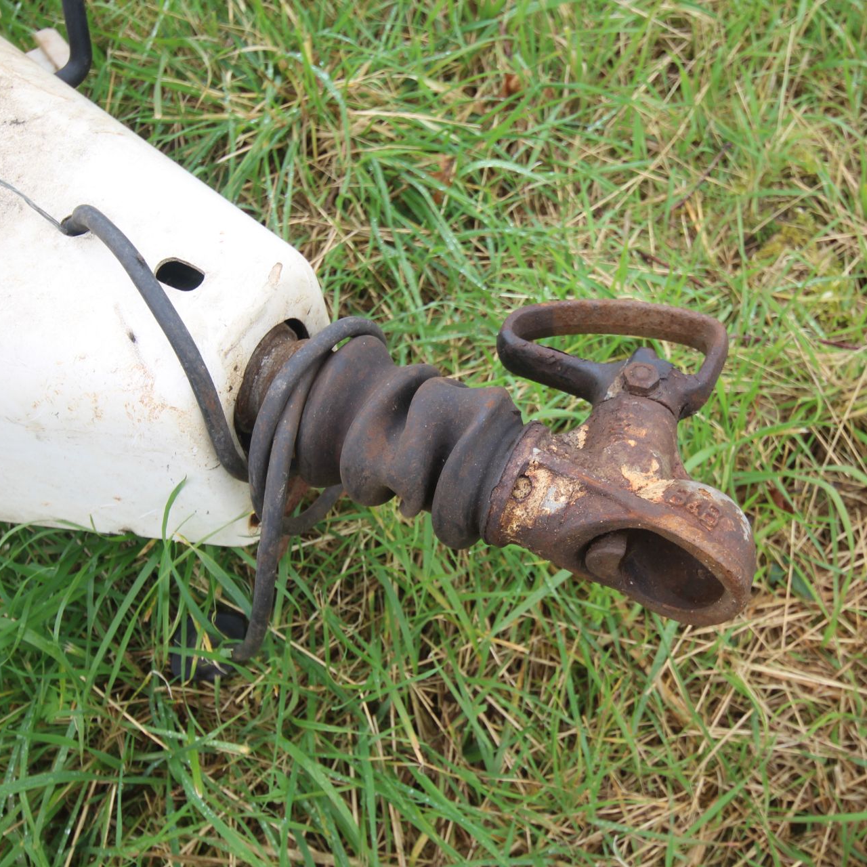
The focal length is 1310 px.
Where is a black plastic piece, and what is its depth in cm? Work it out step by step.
Pixel: (201, 664)
Edge pixels: (177, 680), (238, 611)
Span in pixels = √((238 - 177)² + (680 - 611)²) = 92 px
Physical span ≈ 7.1 cm
Depth = focal length · physical span / span in pixels = 1310 · 7.1 / 92 = 101.1 cm
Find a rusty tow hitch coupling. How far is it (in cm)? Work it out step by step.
Pixel: (502, 456)
Edge pixels: (237, 417), (740, 511)
Span in pixels = √((740 - 237)² + (511 - 417)²) = 512 px
Physical span ≈ 30.6 cm
Depth = focal length · physical span / span in pixels = 1310 · 30.6 / 512 = 78.3 cm
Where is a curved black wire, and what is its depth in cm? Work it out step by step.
Pixel: (267, 423)
Edge pixels: (95, 208), (267, 629)
Span in pixels = √((267 - 95)² + (629 - 208)²) = 455 px
Physical span ≈ 28.2 cm
Depth = focal length · physical span / span in pixels = 1310 · 28.2 / 455 = 81.2 cm
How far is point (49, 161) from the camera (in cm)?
86.7
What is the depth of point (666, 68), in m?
1.325
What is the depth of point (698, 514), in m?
0.726
